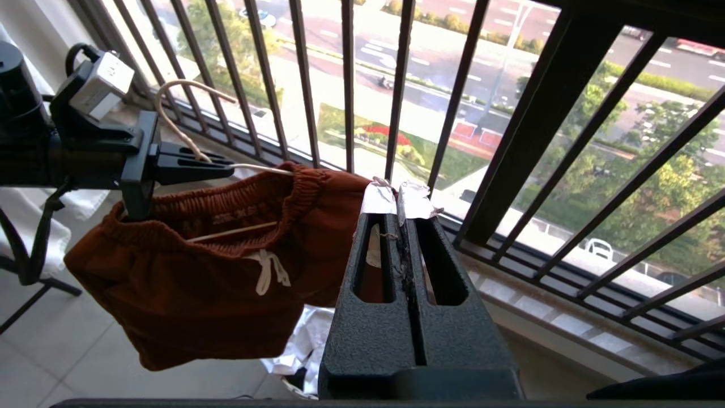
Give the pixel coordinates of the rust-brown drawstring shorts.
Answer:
(221, 266)

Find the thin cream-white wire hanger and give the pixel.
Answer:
[179,133]

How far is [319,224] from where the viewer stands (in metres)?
0.431
